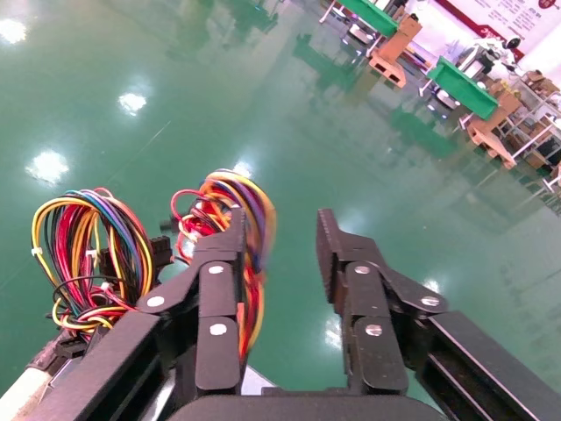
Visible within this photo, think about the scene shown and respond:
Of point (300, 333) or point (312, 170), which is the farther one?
point (312, 170)

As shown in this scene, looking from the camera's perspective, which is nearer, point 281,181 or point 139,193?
point 139,193

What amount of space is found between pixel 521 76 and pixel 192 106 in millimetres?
5074

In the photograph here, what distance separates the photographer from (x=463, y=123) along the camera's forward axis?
4.973 meters

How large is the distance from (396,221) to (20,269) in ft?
7.120

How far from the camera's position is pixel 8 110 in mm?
1554

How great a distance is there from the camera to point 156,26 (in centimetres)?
264.0

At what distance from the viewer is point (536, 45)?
17.837 feet

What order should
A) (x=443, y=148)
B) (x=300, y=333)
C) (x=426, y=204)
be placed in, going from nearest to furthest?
(x=300, y=333)
(x=426, y=204)
(x=443, y=148)

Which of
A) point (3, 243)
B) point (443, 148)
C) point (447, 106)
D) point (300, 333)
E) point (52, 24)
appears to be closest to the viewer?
point (3, 243)

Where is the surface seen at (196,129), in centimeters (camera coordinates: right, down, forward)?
(-47.5, -45.7, 213.7)

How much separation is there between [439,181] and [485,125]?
2.189m

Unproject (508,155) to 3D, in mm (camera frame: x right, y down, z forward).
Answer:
(2887, -694, 5009)

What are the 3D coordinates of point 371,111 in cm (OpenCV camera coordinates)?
(84.1, -92.1, 363.7)

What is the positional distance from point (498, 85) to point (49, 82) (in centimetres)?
511.9

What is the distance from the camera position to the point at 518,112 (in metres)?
5.482

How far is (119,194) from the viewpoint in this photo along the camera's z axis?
1.590 m

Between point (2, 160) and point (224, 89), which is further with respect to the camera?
point (224, 89)

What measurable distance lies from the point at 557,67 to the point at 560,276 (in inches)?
139.94

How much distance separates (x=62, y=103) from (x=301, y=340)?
1.534 metres

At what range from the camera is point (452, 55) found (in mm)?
5312

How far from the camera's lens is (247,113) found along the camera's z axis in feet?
8.265

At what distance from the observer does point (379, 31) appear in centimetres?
449.4
